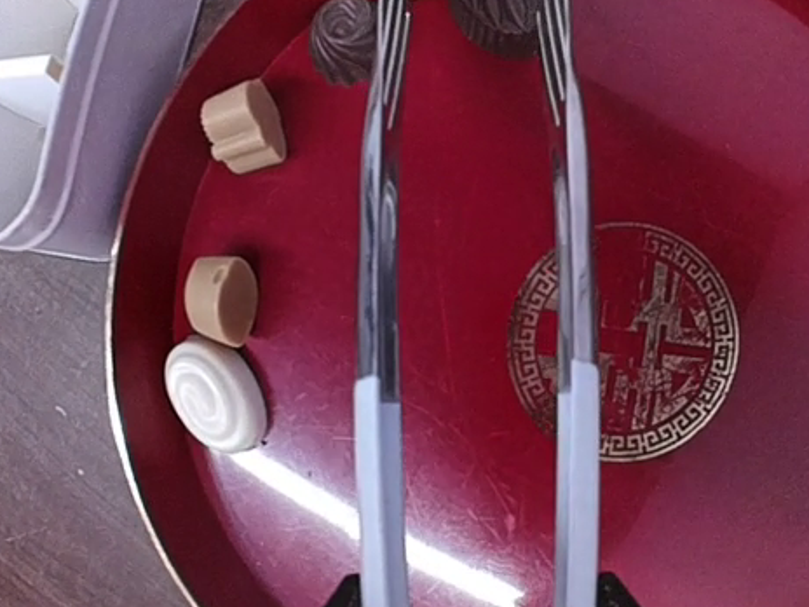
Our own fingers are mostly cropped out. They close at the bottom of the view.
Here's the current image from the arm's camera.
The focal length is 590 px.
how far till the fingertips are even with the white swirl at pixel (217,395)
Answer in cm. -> ~7.0 centimeters
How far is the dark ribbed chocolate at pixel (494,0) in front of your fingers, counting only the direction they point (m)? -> ~0.115 meters
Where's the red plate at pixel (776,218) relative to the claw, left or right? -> Right
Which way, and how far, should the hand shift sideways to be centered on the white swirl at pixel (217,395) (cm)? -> 7.5 centimeters to the left
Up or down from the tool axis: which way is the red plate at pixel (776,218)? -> Up
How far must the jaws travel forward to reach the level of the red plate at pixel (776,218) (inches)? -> ~3.9 inches
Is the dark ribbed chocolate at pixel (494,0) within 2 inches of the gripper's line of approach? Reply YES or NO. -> NO
